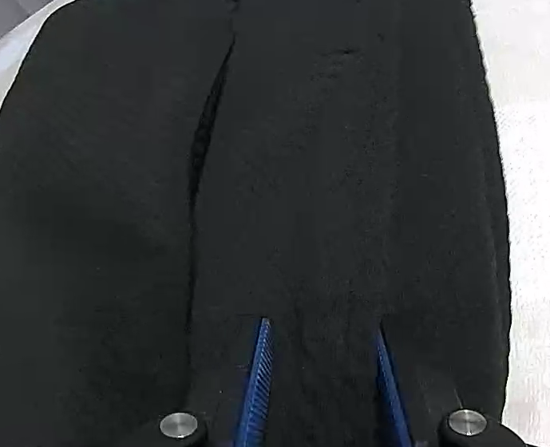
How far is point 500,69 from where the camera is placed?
20.1 centimetres

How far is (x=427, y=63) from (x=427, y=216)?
3.02 inches

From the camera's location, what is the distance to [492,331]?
135mm

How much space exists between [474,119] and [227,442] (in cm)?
15.4

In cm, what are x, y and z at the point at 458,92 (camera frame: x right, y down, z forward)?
(7.5, -5.4, 18.5)

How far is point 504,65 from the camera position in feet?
0.662

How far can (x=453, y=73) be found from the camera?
190 millimetres

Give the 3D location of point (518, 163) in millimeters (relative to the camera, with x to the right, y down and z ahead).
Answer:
(95, -23, 174)

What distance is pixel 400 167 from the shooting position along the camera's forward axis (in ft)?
0.579

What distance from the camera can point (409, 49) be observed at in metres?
0.203

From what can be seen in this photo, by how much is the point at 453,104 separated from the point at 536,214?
0.055m

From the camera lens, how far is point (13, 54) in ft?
1.858

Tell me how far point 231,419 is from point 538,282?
0.117 meters

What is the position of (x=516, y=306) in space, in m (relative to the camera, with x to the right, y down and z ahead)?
(0.081, 0.029, 0.148)

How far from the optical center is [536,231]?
0.515ft

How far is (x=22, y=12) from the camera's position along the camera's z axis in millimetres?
2290
